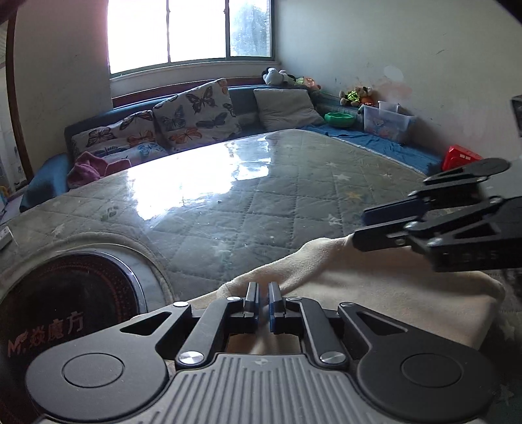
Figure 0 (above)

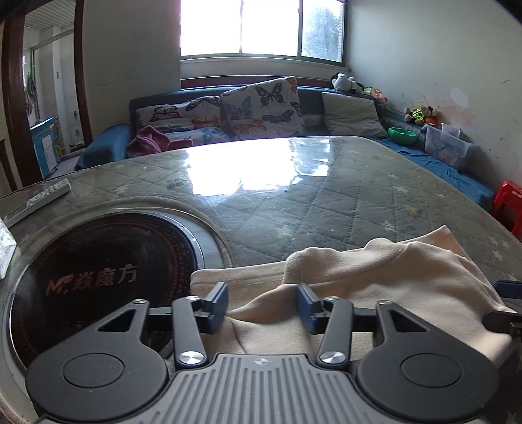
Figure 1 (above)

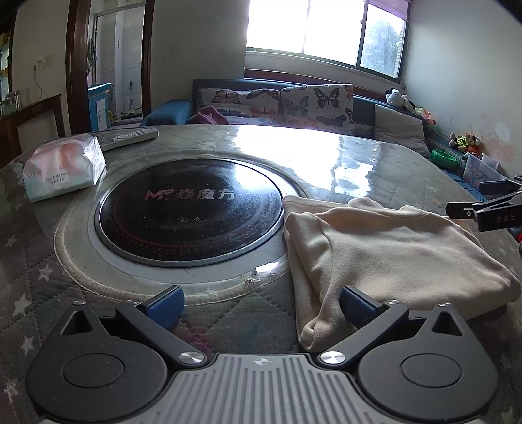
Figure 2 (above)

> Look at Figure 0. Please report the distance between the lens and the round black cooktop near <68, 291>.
Depth: 18.1 cm.
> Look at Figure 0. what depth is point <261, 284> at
I'd estimate 17.3 cm.
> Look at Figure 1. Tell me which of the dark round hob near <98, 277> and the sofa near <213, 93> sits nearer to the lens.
That's the dark round hob.
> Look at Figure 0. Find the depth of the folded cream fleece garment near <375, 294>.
About 16.2 cm from the camera.
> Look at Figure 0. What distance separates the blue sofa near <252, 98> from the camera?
The blue sofa near <252, 98> sits about 185.5 cm away.
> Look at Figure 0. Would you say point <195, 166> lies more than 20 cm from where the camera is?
yes
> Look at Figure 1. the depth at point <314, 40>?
It's 221.1 cm away.
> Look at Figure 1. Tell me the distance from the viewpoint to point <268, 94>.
About 159.9 cm from the camera.
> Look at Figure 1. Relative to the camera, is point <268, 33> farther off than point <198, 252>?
yes
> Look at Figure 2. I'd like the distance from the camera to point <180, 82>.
Its depth is about 159.9 cm.
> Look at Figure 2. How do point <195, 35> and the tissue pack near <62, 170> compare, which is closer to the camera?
The tissue pack near <62, 170>.
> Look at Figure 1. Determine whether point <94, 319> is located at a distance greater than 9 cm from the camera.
yes
